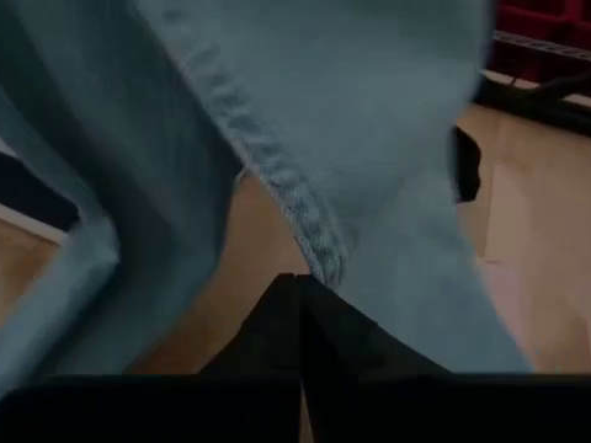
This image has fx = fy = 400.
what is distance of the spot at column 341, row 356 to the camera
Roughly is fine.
roughly 7 cm
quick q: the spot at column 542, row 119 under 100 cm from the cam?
yes
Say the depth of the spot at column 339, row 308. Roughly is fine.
roughly 8 cm
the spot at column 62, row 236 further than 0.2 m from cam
yes
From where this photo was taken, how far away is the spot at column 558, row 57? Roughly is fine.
roughly 172 cm
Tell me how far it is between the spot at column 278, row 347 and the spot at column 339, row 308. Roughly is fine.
roughly 2 cm
